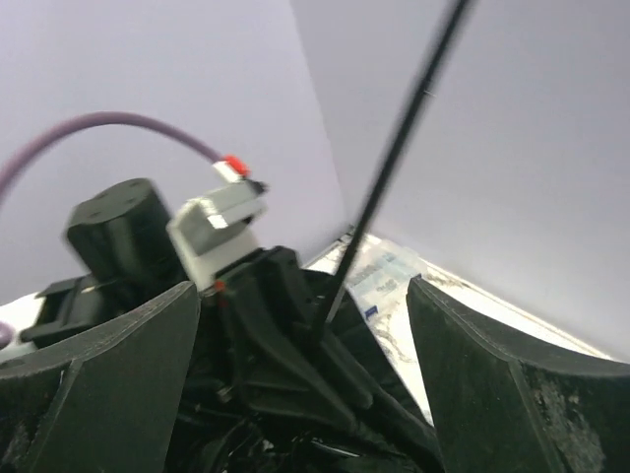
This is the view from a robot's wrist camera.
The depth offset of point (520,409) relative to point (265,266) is -203 millimeters.
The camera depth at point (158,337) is 113 millimeters.
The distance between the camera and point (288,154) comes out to 862 millimeters.
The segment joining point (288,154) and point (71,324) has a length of 638 millimeters.
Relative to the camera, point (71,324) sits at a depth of 288 millimeters.
